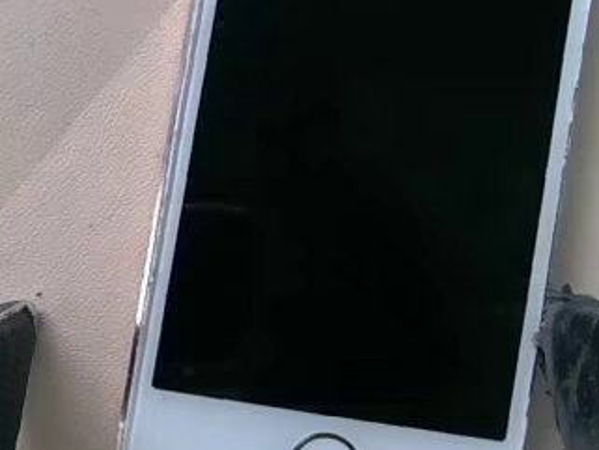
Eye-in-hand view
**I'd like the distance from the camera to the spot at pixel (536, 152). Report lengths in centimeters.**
around 10.6 centimeters

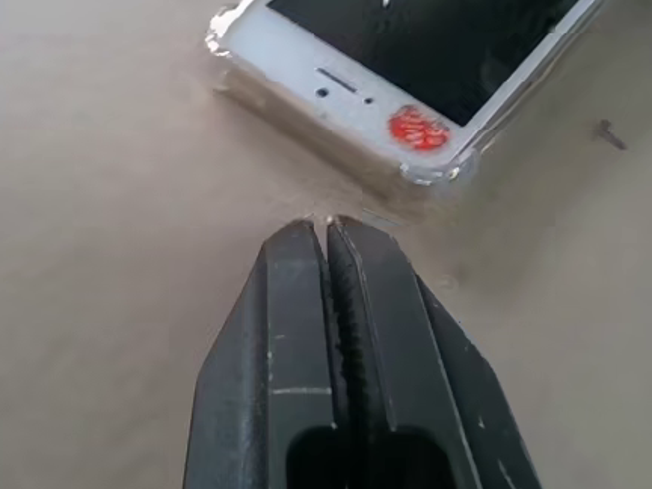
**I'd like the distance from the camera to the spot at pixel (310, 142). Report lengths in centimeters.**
around 11.8 centimeters

